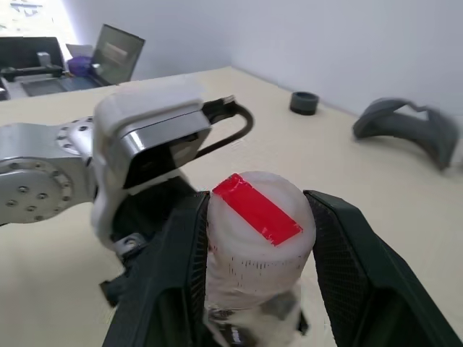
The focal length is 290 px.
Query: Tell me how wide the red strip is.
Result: 0.4 in
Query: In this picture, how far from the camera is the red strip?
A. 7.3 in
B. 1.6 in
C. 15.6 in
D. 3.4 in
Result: D
